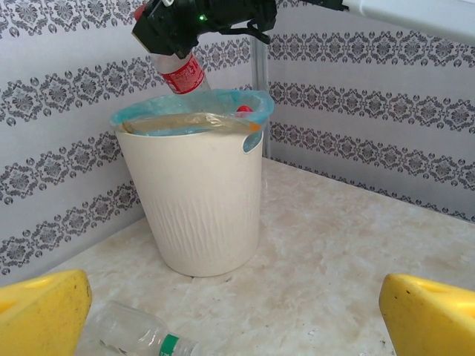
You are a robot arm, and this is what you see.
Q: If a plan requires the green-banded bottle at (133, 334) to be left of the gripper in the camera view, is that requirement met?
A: yes
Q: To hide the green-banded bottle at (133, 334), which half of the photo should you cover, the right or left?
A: left
